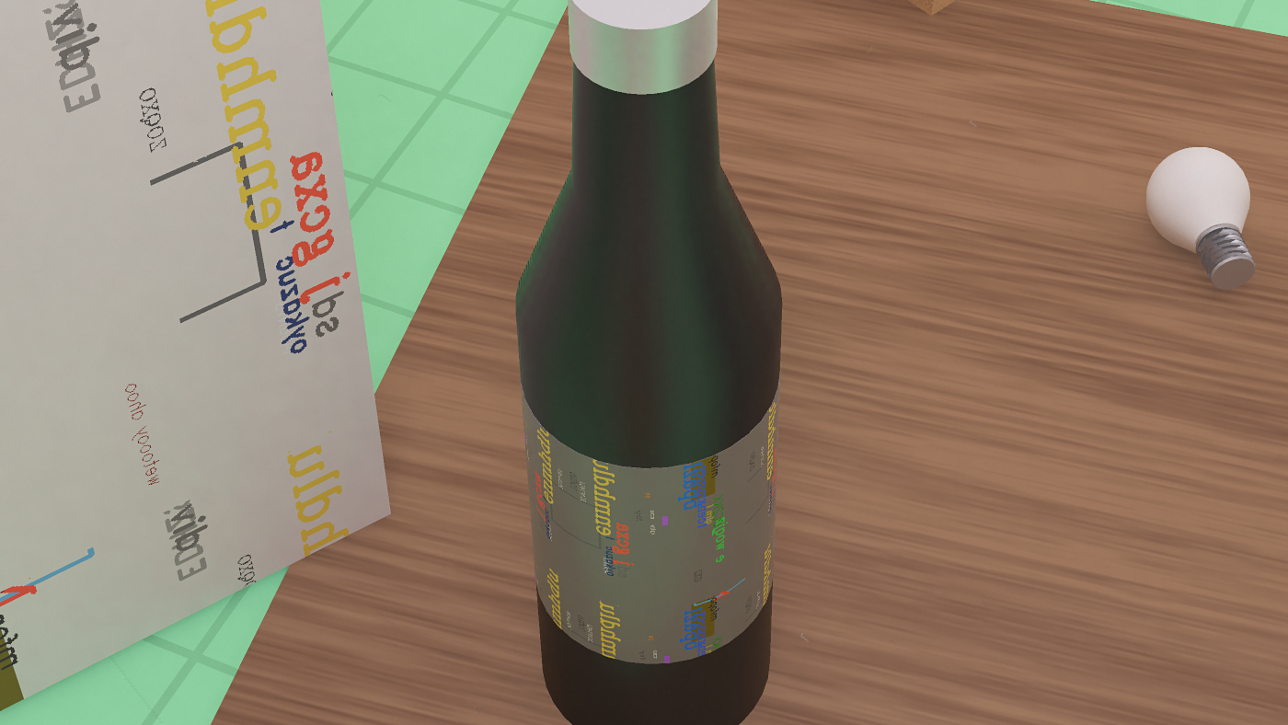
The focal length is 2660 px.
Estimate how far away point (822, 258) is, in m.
0.80
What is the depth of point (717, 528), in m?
0.62
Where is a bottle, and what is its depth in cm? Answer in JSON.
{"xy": [650, 389], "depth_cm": 57.6}
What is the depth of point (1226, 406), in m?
0.76
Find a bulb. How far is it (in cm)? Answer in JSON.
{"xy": [1203, 211], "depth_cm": 77.4}
